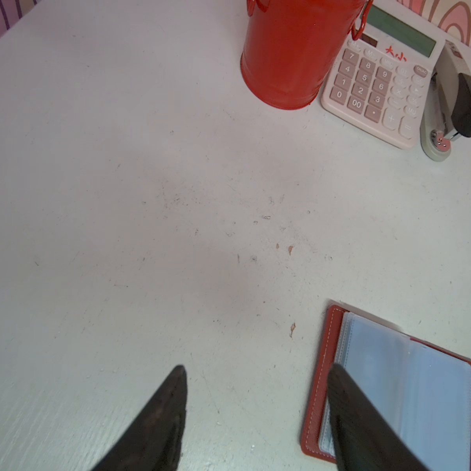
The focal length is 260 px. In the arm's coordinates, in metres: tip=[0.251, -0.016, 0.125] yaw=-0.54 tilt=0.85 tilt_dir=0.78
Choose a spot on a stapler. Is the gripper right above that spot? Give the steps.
Stapler: at (458, 108)
Going straight down, the gripper lands at: (215, 355)
Error right in the picture ~ 0.240 m
Error up in the picture ~ 0.224 m
Picture right, in the arm's axes = (cos(yaw), sin(yaw)) = (cos(-0.54), sin(-0.54)) = (0.858, -0.514)
Picture up, in the arm's axes = (-sin(yaw), cos(yaw)) = (0.514, 0.858)
Move = error right * picture right + error up * picture up = 0.240 * (0.858, -0.514) + 0.224 * (0.514, 0.858) = (0.321, 0.069) m
Goal = tip + move = (0.251, -0.016) + (0.321, 0.069) = (0.572, 0.053) m
Length of the move = sqrt(0.321**2 + 0.069**2) = 0.328 m
Lined up (within 0.02 m)? 0.328 >= 0.02, so no
